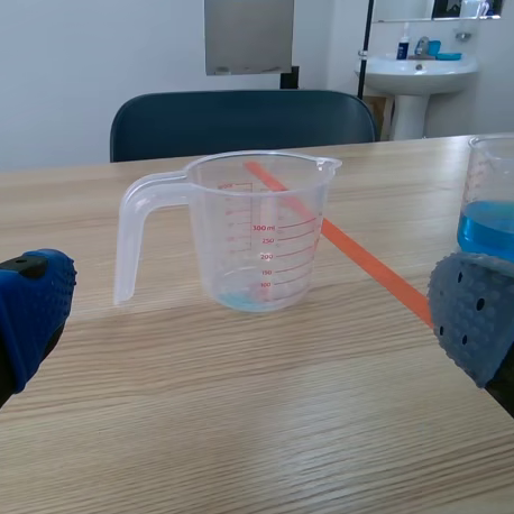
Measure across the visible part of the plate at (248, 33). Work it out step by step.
Real span ≈ 22.7 cm
Opposite edges: (204, 38), (292, 38)
Apparent span = 292 − 204 = 88 px
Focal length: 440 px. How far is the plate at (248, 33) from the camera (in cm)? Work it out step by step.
Depth = focal length × real span ÷ apparent span = 440 × 22.7 ÷ 88 = 113.5 cm
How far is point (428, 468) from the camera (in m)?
0.186
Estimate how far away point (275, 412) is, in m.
0.216
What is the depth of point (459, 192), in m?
0.495
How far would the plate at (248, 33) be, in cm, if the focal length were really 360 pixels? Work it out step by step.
Depth = focal length × real span ÷ apparent span = 360 × 22.7 ÷ 88 = 92.9 cm
